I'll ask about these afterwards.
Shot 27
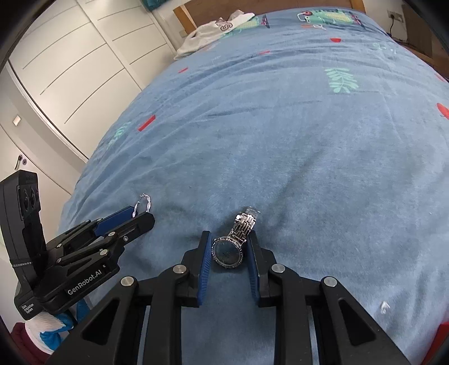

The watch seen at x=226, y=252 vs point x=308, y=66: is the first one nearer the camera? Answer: yes
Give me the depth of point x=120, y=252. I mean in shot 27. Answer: 11.1 centimetres
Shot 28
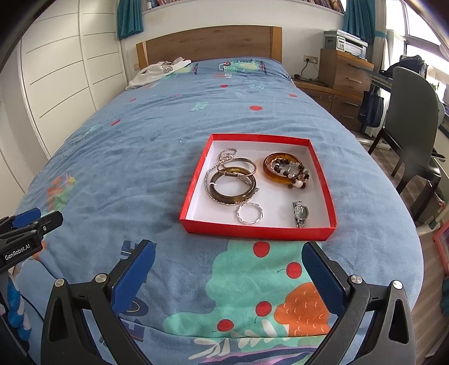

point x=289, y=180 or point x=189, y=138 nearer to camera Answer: point x=289, y=180
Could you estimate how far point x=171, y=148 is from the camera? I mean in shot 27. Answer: 20.4 centimetres
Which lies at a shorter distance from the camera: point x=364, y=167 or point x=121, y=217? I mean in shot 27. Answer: point x=364, y=167
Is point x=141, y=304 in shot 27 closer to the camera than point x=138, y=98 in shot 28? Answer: yes
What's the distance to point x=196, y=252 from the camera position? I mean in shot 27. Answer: 9.3 centimetres
